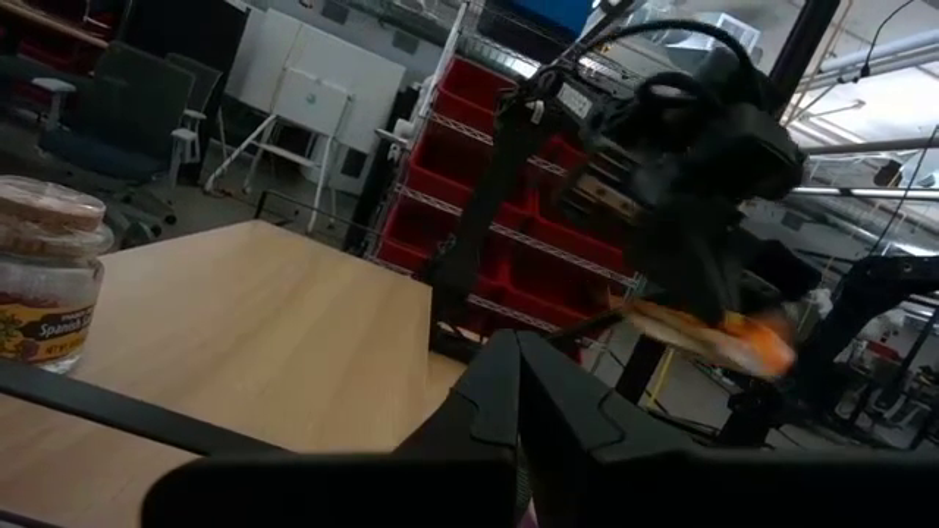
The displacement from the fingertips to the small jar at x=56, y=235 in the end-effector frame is 14.7 cm left, 1.3 cm up and 5.2 cm forward.
